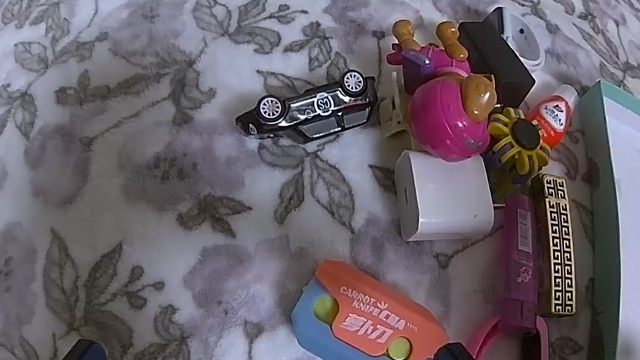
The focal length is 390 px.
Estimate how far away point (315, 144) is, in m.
0.205
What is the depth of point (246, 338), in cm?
17.8
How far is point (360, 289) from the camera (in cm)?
16.1
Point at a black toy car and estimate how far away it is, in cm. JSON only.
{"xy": [320, 112], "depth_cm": 18.1}
